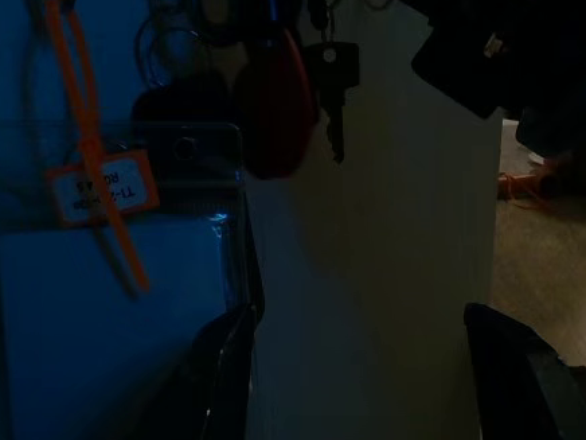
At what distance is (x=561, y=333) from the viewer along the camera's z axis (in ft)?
1.429

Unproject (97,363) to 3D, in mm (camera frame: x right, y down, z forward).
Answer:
(-39, 29, 105)

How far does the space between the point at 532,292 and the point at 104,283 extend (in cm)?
48.8

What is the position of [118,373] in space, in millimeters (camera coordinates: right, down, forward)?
(-35, 31, 106)

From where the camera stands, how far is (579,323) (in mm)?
449

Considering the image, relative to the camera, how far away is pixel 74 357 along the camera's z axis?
0.104m

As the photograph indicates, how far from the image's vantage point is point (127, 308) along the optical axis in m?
0.109

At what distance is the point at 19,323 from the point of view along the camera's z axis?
4.05 inches

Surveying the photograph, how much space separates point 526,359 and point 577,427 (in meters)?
0.014

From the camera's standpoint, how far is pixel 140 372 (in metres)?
0.107

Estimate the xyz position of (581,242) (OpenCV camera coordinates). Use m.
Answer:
(0.350, 0.027, 0.624)

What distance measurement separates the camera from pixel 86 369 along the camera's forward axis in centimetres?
10.5

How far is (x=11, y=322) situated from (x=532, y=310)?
0.468 m

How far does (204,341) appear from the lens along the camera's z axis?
90 millimetres

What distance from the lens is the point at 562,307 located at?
18.75 inches
